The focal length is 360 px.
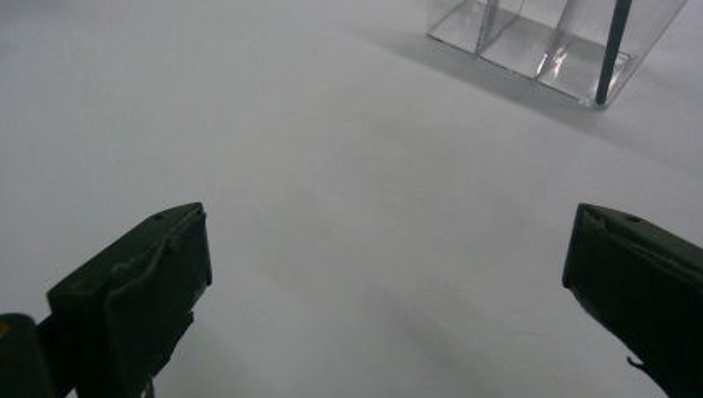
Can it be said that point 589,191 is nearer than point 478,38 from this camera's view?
Yes

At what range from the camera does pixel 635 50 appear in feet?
0.599

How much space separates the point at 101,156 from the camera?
0.228 meters

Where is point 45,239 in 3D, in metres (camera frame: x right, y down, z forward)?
(-0.170, 0.023, 0.199)

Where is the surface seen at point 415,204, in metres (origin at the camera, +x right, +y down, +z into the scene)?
(0.034, 0.003, 0.190)

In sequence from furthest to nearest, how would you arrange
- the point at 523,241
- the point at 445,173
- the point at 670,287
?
the point at 445,173, the point at 523,241, the point at 670,287

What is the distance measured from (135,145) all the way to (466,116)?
0.210m

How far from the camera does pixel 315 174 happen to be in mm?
206

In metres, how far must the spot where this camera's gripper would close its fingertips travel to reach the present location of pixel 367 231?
0.073

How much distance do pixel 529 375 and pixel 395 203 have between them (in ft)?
0.318

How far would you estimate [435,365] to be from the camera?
150mm

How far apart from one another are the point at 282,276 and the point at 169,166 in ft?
0.344

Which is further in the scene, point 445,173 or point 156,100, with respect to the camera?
point 156,100

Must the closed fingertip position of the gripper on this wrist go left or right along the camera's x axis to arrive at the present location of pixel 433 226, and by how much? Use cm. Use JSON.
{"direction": "right", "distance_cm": 3.3}

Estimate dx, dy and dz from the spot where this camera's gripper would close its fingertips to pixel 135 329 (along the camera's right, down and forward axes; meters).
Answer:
(-0.046, 0.016, -0.051)

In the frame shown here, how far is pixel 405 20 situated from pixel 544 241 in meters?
0.192

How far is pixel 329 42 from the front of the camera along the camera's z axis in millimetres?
268

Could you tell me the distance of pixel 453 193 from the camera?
7.56 inches

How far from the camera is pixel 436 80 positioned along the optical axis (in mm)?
236

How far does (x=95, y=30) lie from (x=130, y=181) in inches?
7.09

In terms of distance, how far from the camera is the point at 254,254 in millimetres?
183

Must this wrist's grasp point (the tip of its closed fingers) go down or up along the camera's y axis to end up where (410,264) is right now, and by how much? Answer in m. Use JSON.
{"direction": "down", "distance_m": 0.025}

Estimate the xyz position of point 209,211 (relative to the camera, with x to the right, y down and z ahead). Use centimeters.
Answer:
(-7.8, 0.7, 19.9)

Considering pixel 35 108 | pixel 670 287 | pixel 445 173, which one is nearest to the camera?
pixel 670 287

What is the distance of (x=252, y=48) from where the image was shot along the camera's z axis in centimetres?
27.2

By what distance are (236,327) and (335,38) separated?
21.0cm

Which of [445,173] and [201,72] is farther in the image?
[201,72]
